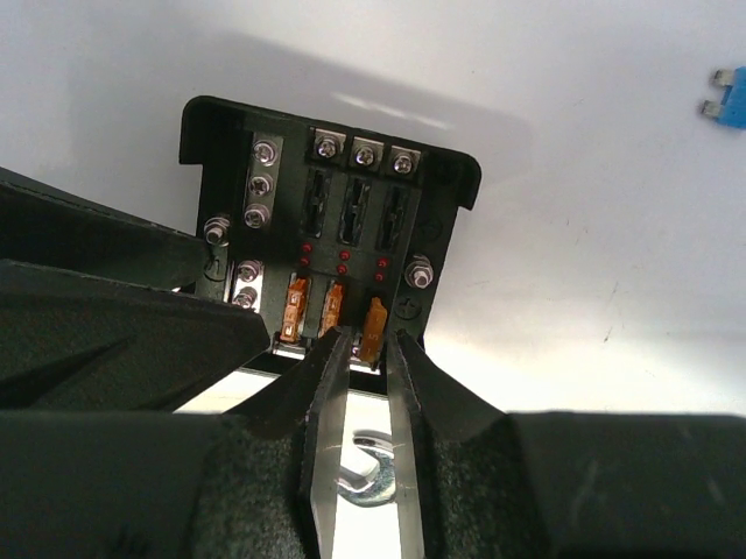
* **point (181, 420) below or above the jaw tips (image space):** below
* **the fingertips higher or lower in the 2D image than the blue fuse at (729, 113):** lower
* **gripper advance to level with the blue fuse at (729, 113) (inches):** 2.4
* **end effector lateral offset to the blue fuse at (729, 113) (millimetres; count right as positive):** +125
